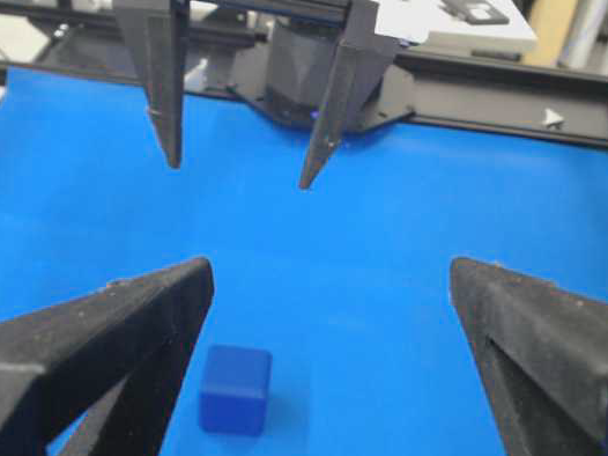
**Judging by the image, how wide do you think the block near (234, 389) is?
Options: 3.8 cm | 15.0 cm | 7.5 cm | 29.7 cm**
3.8 cm

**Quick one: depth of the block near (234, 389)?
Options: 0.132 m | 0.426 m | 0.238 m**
0.426 m

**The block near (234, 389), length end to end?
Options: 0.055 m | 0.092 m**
0.055 m

